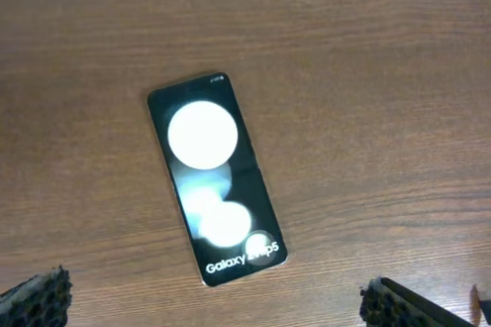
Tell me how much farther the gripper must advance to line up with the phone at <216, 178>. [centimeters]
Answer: 16.1
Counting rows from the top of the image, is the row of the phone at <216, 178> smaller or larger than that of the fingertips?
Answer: smaller
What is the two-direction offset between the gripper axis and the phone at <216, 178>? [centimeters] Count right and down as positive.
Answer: -0.5, 4.1
